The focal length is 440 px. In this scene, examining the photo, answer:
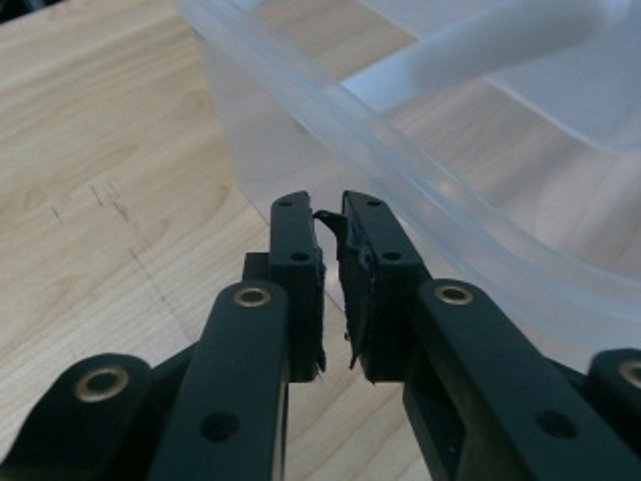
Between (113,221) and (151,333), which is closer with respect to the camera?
(151,333)

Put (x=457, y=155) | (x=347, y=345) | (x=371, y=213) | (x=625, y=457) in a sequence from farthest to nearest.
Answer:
(x=457, y=155) → (x=347, y=345) → (x=371, y=213) → (x=625, y=457)

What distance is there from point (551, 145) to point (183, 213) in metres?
0.203

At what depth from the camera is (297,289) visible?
0.279 ft

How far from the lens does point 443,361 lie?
7.0 centimetres

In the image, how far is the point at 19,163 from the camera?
22.1 cm

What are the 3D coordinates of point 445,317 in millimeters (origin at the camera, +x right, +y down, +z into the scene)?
(21, 13, 74)

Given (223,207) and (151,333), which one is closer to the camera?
(151,333)

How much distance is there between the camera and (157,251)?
0.189 meters

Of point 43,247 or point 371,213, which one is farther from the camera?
point 43,247

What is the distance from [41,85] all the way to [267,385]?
0.287 metres

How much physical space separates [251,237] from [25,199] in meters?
0.119

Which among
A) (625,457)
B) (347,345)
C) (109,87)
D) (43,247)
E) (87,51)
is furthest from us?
(87,51)

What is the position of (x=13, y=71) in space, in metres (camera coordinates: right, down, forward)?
(-0.201, -0.111, 0.269)

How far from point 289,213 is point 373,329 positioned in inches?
1.40

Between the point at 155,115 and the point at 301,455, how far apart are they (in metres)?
0.195

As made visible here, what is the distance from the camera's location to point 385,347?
3.48 inches

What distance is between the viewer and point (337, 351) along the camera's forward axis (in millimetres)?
164

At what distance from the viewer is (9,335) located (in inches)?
6.54

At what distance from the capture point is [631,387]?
61 millimetres

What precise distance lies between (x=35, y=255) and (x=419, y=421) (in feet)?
0.605

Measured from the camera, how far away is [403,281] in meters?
0.084

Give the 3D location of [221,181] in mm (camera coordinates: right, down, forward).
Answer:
(-49, -29, 213)
